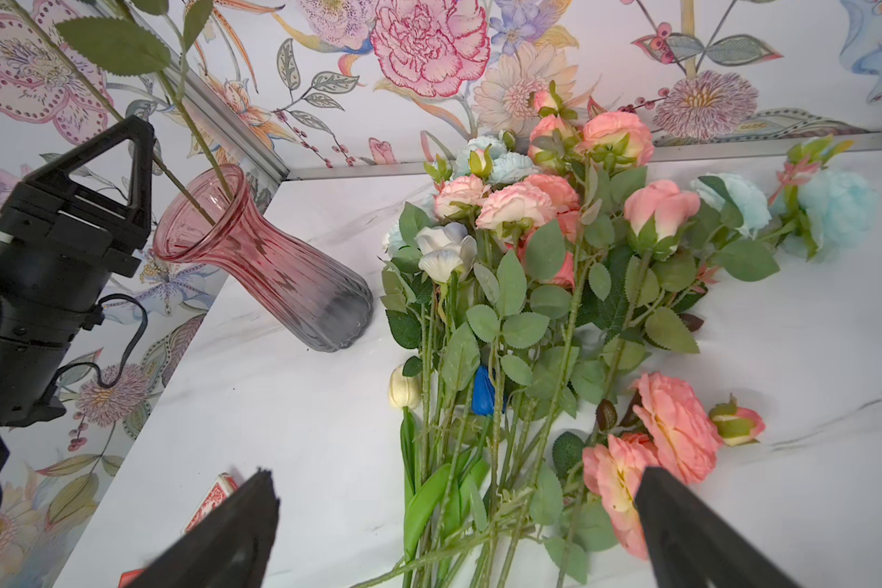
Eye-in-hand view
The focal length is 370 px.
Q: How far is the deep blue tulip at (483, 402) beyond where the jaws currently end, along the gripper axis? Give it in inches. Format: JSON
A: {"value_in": 7.5}
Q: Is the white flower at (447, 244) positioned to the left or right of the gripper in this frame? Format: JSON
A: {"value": "left"}
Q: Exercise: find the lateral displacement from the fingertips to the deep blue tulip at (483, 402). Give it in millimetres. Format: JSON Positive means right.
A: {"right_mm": 24}
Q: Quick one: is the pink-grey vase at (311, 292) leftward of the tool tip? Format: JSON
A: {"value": true}
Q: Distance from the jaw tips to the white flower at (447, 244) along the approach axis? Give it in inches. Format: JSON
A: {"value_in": 10.7}
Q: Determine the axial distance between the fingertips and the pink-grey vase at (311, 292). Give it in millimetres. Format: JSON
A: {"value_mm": 286}
